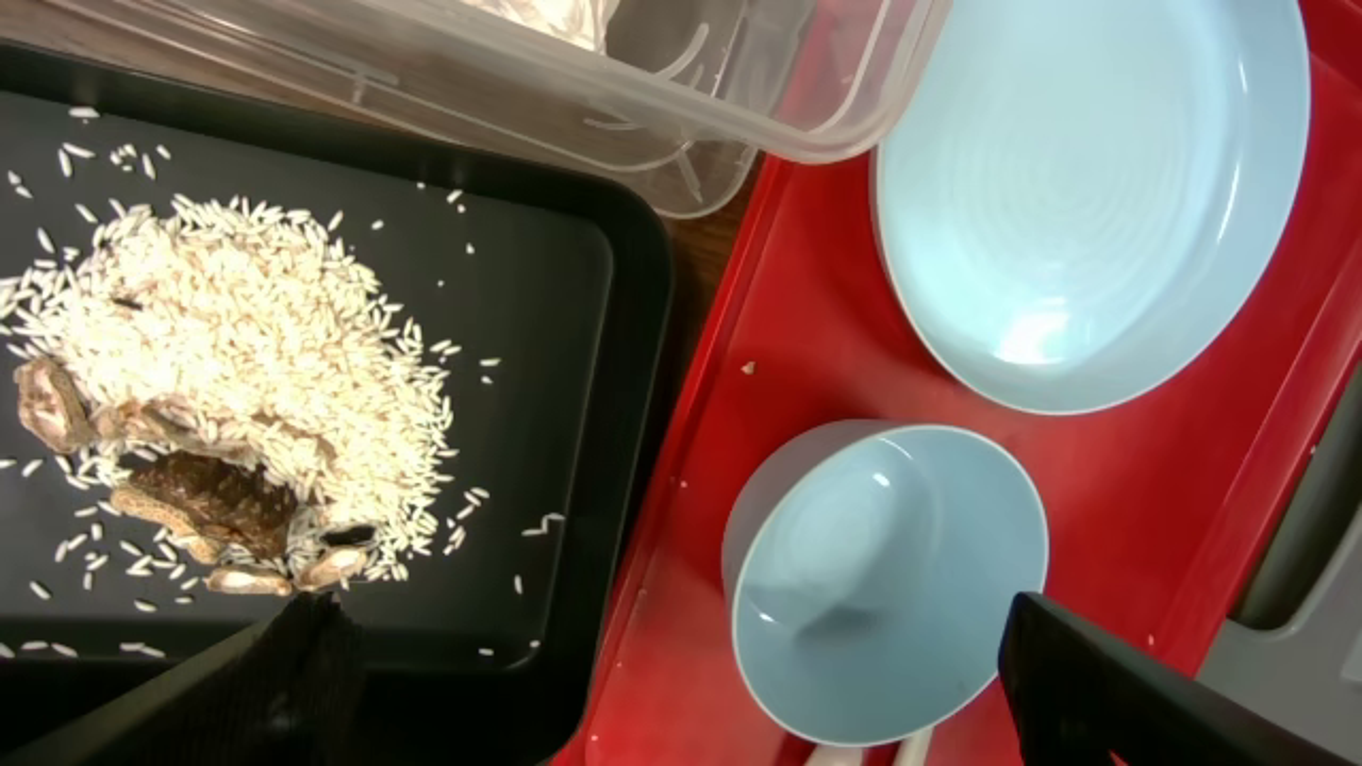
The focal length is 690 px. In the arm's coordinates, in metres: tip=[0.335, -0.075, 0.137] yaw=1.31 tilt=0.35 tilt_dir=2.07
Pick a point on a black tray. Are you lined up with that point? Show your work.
Black tray: pixel (556, 320)
Where the gripper would land: (568, 396)
Error right in the picture: about -0.003 m
Error up in the picture: about 0.025 m
Picture right, in the arm's axes = (cos(yaw), sin(yaw)) = (cos(1.31), sin(1.31)) = (0.258, 0.966)
Picture up, in the arm's axes = (-sin(yaw), cos(yaw)) = (-0.966, 0.258)
Move = error right * picture right + error up * picture up = -0.003 * (0.258, 0.966) + 0.025 * (-0.966, 0.258) = (-0.025, 0.004) m
Target = tip + move = (0.335, -0.075) + (-0.025, 0.004) = (0.310, -0.071) m
Distance to move = sqrt((-0.025)^2 + 0.004^2) = 0.025 m
Lined up (within 0.02 m)? 0.025 >= 0.02, so no
